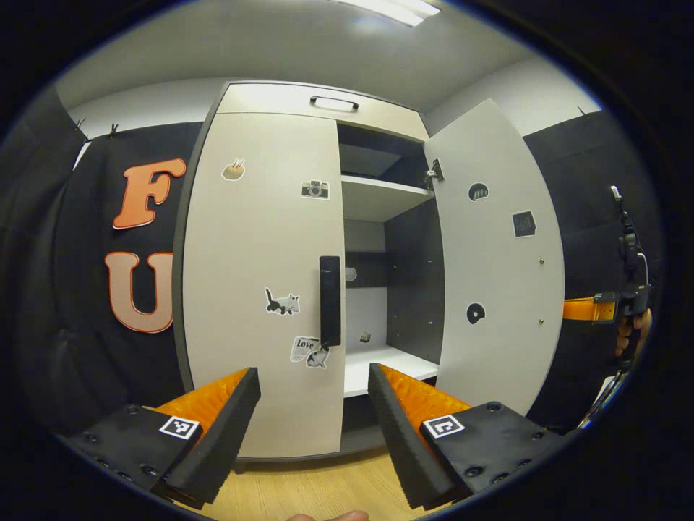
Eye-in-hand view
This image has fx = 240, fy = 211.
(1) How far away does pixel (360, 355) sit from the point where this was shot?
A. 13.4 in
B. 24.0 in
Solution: B
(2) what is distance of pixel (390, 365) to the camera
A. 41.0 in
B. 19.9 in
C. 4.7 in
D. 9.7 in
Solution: B
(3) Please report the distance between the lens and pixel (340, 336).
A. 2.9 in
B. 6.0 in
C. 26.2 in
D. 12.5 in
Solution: D
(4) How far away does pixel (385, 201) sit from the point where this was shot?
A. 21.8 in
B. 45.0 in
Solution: A
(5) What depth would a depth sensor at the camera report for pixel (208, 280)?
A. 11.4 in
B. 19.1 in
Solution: A
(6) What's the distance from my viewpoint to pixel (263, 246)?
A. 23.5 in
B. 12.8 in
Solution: B
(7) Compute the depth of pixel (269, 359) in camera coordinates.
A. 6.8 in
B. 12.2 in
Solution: B
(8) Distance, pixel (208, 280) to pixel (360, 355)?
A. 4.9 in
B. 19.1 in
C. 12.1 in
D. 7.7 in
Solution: B
